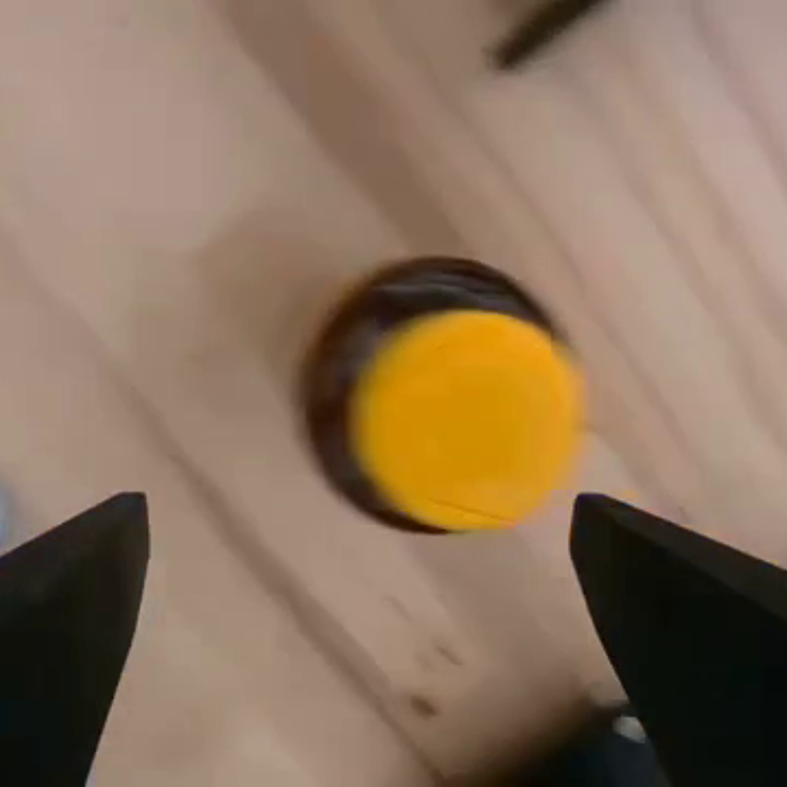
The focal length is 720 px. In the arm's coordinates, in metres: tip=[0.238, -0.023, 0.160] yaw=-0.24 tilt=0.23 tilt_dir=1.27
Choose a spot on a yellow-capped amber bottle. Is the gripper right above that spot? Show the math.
Yellow-capped amber bottle: pixel (464, 423)
Where the gripper would land: (319, 388)
Error right in the picture: about 0.023 m
Error up in the picture: about 0.010 m (as if seen from straight overhead; perspective puts the point's pixel below the landing spot)
Picture right, in the arm's axes = (cos(yaw), sin(yaw)) = (cos(-0.24), sin(-0.24)) = (0.971, -0.238)
Picture up, in the arm's axes = (-sin(yaw), cos(yaw)) = (0.238, 0.971)
Move = error right * picture right + error up * picture up = 0.023 * (0.971, -0.238) + 0.010 * (0.238, 0.971) = (0.025, 0.004) m
Target = tip + move = (0.238, -0.023) + (0.025, 0.004) = (0.263, -0.019) m
Length of the move = sqrt(0.025^2 + 0.004^2) = 0.025 m
Lined up (within 0.02 m)? 0.025 >= 0.02, so no
